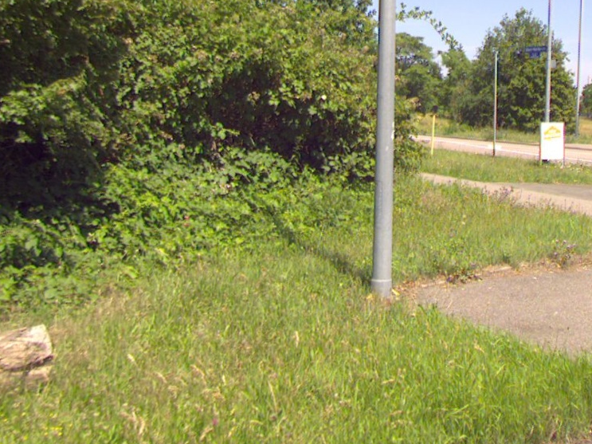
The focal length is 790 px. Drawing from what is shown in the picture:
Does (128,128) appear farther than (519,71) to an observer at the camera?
No

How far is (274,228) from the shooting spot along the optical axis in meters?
8.82

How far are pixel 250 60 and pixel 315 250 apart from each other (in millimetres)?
4458

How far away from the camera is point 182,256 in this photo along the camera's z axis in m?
7.79

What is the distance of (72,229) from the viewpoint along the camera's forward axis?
28.2 feet

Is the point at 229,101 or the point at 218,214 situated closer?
the point at 218,214

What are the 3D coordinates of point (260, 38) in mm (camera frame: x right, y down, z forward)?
(-511, -2524, 11182)

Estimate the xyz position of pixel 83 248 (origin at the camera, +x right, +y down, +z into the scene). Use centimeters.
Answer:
(-213, 24, 819)

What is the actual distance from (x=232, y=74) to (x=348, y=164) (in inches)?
88.3

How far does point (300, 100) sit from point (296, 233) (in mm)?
3588

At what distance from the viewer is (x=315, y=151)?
39.4ft

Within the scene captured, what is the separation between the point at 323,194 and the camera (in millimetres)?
9386

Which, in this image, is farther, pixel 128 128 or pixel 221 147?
pixel 221 147

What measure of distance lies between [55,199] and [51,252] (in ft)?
6.44

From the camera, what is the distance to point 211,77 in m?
10.7

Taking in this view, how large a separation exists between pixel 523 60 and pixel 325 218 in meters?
71.7

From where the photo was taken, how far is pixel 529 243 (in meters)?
7.63

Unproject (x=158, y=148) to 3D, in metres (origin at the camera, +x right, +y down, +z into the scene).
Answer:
(-1.79, -0.93, 10.42)

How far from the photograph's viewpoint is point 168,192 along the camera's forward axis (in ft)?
32.2

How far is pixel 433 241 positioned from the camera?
6.80m

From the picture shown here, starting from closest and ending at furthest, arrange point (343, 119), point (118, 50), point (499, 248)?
point (499, 248)
point (118, 50)
point (343, 119)

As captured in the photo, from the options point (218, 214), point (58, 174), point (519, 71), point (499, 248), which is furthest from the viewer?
point (519, 71)

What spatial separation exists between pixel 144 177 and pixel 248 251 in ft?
7.93
